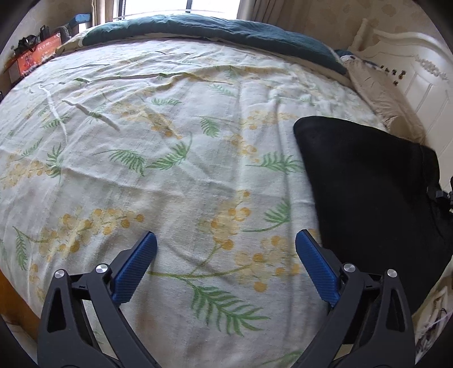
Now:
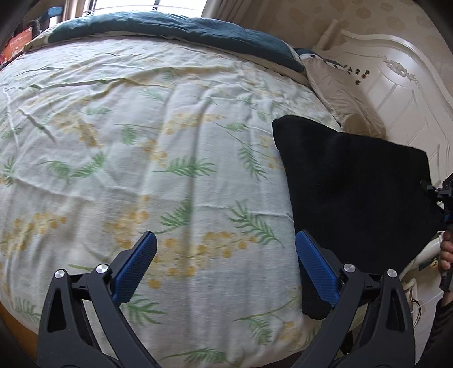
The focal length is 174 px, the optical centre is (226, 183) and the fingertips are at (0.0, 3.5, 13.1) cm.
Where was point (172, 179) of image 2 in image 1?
[268, 174]
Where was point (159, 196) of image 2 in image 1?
[259, 192]
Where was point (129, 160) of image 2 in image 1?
[218, 152]
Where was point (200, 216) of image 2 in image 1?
[299, 213]
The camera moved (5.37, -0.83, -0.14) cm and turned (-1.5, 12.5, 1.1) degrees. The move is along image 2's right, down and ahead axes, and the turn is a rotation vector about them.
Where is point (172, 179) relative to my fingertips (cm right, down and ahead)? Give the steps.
In image 1: (268, 174)
Lens distortion: small
Corrected for the turn = (268, 174) rotated by (1.5, -12.5, -1.1) degrees = (229, 169)
Disparity in x = 229 - 172 = 57 px
Pixels from centre = 229 - 226 = 3 px
Depth = (focal length * move right - pixels from centre * move ahead) / disparity = (174 * 5.37 - 3 * (-0.14)) / 57 = (934.38 - (-0.42)) / 57 = 934.8 / 57 = 16.4 cm
Right of the camera: about -5.3 cm
Down from the camera: about -0.3 cm
From the fingertips = (right, down, depth) - fingertips = (-5.3, -0.3, 16.4) - (0.0, 3.5, 13.1) = (-5.3, -3.8, 3.3) cm
Between the fingers? no
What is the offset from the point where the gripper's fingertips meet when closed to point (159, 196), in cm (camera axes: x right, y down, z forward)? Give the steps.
In image 1: (259, 192)
Lens distortion: small
Corrected for the turn = (259, 192) rotated by (1.5, -12.5, -1.1) degrees = (221, 187)
Disparity in x = 221 - 159 = 62 px
Pixels from centre = 221 - 226 = -5 px
Depth = (focal length * move right - pixels from centre * move ahead) / disparity = (174 * 5.37 - (-5) * (-0.14)) / 62 = (934.38 - 0.7) / 62 = 933.68 / 62 = 15.1 cm
Right of the camera: about -6.1 cm
Down from the camera: about 1.3 cm
From the fingertips = (right, down, depth) - fingertips = (-6.1, 1.3, 15.1) - (0.0, 3.5, 13.1) = (-6.1, -2.2, 2.0) cm
Between the fingers? no
